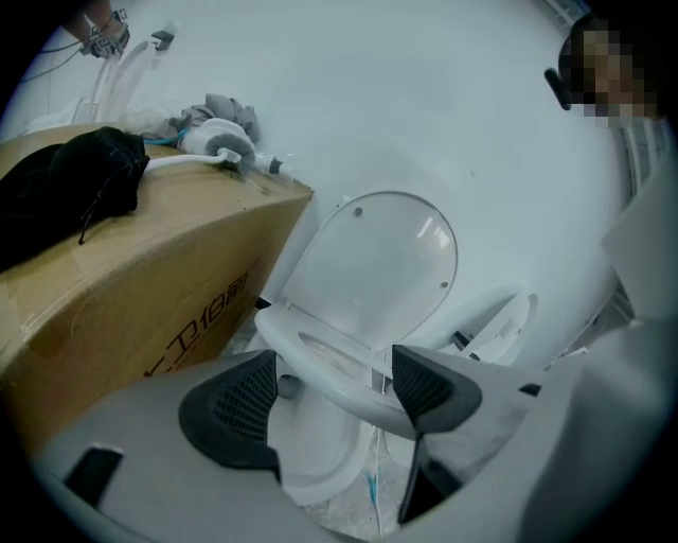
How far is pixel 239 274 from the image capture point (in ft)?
1.084

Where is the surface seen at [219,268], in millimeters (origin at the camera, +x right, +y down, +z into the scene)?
(-194, -3, 228)

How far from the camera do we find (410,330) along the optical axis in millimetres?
412

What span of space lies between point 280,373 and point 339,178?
656mm

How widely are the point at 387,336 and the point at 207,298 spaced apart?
44.3 centimetres

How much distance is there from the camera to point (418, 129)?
36.5 centimetres

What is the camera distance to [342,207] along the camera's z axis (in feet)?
0.987

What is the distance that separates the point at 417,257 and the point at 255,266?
0.409 metres

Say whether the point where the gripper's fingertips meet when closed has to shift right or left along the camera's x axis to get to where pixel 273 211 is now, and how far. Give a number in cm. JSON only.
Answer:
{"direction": "left", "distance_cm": 13.7}

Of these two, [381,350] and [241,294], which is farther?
[381,350]

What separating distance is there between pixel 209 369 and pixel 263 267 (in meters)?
0.480

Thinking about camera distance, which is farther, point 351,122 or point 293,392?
point 293,392

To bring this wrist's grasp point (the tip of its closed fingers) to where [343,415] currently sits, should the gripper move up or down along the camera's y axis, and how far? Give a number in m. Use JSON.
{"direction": "down", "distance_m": 0.341}

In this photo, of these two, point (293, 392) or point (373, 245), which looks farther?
point (293, 392)

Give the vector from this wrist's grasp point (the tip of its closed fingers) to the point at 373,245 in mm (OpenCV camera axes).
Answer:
(65, -107, 220)

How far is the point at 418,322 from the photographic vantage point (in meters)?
0.400

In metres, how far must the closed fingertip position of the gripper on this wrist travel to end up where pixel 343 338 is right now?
0.358

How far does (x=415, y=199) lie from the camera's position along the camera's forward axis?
287 mm

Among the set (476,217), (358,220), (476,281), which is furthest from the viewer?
(476,281)

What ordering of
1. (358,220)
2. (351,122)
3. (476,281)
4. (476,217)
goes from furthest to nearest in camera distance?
(476,281) → (476,217) → (351,122) → (358,220)

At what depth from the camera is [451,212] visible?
0.470 metres

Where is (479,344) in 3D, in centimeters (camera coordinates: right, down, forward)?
(65.6, 34.2, 56.6)

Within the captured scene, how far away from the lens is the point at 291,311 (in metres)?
0.400

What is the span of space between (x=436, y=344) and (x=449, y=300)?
1.077 feet

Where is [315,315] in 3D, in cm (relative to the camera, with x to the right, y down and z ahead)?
(-6.3, 12.1, 42.2)

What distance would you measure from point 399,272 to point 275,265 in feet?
1.646

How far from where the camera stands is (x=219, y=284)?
0.850 feet
